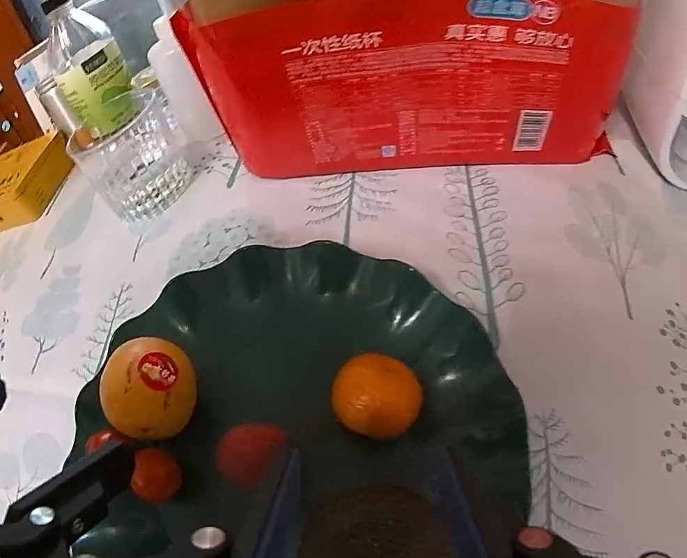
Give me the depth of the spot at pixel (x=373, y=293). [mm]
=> 224 millimetres
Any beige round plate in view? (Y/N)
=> N
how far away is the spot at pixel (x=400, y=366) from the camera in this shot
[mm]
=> 187 millimetres
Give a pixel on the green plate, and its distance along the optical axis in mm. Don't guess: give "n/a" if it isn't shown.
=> (x=299, y=299), 234 millimetres
